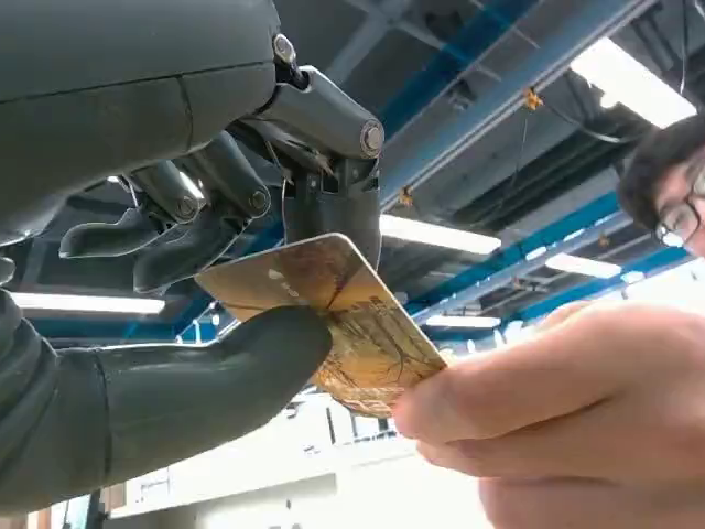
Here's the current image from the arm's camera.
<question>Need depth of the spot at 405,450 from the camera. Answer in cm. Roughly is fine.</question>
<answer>About 38 cm.</answer>
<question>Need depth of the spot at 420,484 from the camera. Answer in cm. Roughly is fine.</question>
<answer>About 38 cm.</answer>
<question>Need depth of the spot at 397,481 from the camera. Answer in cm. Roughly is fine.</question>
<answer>About 37 cm.</answer>
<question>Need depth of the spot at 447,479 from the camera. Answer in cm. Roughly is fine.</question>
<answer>About 39 cm.</answer>
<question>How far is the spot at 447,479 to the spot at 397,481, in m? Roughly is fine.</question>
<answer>Approximately 0.05 m.</answer>
